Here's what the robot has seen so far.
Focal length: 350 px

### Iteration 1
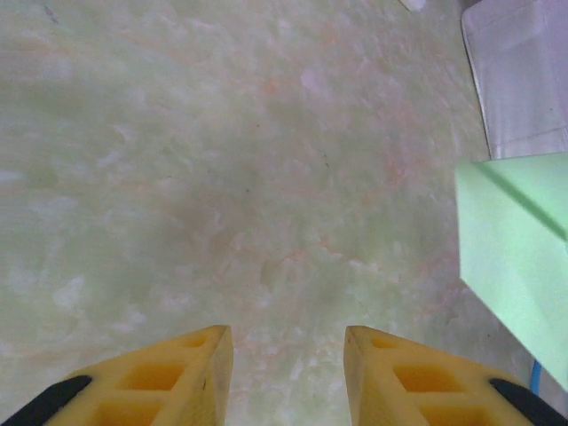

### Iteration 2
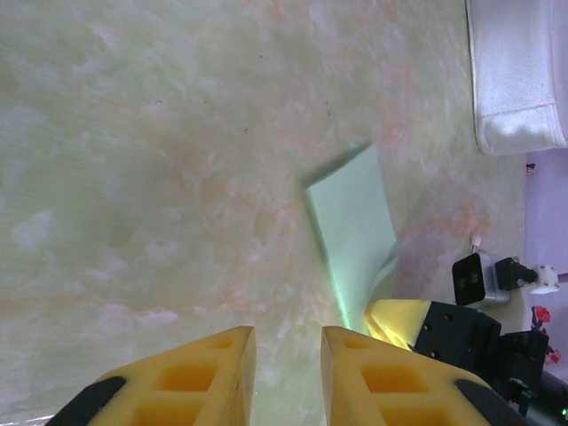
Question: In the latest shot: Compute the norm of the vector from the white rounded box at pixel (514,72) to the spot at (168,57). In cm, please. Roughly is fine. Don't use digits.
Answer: Forty-four centimetres.

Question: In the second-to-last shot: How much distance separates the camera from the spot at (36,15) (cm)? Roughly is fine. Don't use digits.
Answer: Seventeen centimetres.

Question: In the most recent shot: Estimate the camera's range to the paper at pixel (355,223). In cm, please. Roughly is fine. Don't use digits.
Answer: Twenty-seven centimetres.

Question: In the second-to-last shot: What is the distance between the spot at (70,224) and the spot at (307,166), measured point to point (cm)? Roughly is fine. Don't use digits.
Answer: Sixteen centimetres.

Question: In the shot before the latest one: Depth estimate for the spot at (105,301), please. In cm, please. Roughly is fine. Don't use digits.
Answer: Seventeen centimetres.

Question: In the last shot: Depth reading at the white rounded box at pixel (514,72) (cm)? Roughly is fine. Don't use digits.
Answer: Forty-three centimetres.

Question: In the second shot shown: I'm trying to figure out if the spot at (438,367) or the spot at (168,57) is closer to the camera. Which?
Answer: The spot at (438,367).

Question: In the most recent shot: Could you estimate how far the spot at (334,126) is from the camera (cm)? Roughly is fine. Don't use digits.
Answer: Twenty-five centimetres.

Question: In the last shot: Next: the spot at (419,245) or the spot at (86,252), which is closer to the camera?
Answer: The spot at (86,252).

